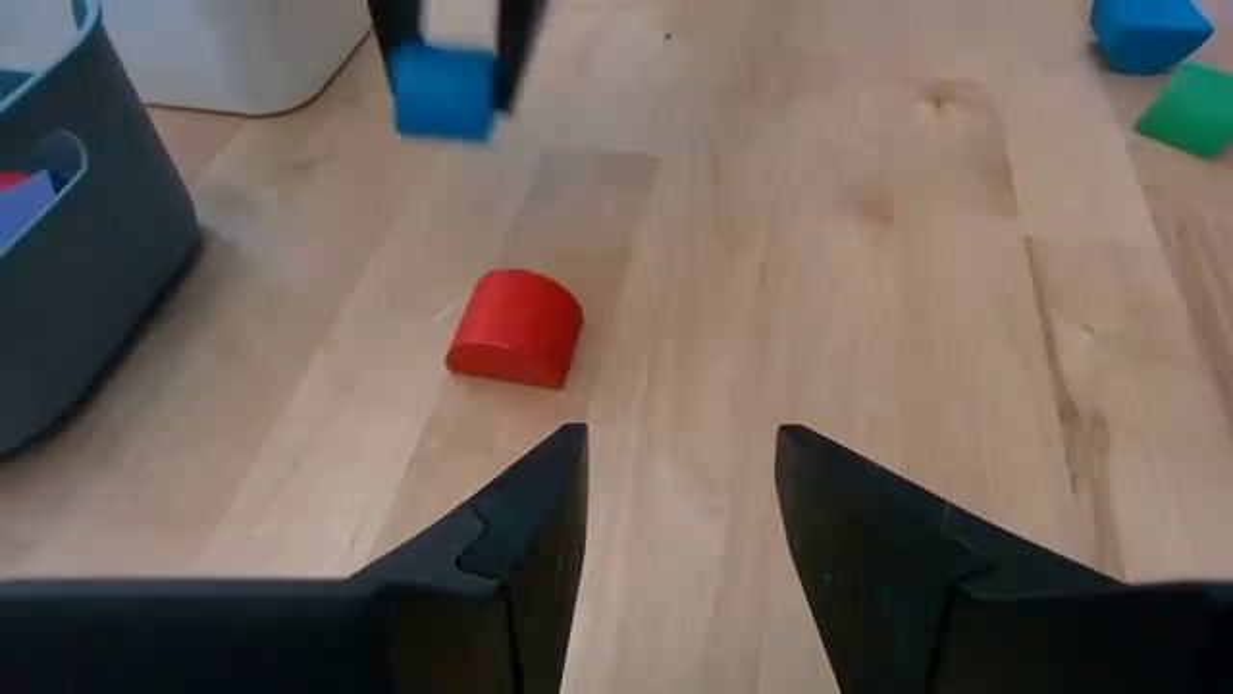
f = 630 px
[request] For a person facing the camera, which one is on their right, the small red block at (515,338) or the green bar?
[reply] the small red block
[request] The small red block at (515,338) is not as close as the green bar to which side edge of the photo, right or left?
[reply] right
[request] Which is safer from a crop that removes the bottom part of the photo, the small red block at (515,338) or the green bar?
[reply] the green bar
